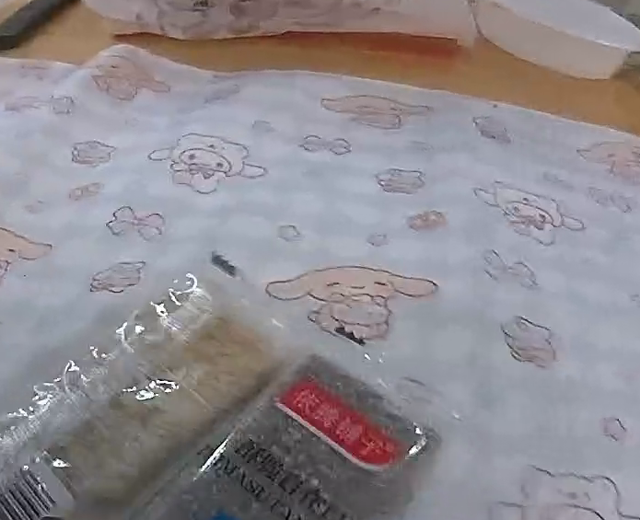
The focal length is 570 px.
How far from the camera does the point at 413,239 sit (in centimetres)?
20.0

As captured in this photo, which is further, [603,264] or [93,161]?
[93,161]

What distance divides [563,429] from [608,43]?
0.283m

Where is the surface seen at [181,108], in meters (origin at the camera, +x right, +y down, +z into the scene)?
(-0.064, -0.076, 0.264)

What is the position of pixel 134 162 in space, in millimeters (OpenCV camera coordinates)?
(-76, -43, 227)

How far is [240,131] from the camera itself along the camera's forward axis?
9.75 inches

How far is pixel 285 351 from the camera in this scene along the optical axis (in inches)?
6.06

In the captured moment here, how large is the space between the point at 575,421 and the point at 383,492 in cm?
6.4

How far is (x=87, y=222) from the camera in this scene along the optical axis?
19.9cm

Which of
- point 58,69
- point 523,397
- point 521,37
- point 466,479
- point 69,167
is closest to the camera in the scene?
point 466,479

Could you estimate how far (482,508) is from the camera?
0.416ft

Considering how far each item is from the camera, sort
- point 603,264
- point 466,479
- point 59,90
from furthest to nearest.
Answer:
point 59,90 > point 603,264 > point 466,479

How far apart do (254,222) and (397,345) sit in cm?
7.0

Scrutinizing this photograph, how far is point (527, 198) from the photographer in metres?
0.227

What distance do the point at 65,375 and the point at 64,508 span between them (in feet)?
0.144

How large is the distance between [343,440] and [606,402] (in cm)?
8.5

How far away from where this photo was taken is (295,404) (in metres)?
0.138

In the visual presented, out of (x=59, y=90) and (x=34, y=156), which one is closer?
(x=34, y=156)

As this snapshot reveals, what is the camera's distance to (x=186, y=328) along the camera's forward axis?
0.156m

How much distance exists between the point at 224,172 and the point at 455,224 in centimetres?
9.1

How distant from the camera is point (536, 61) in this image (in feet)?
1.147

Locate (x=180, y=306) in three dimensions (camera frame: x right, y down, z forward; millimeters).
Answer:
(-42, 13, 167)

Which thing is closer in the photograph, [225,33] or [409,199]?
[409,199]
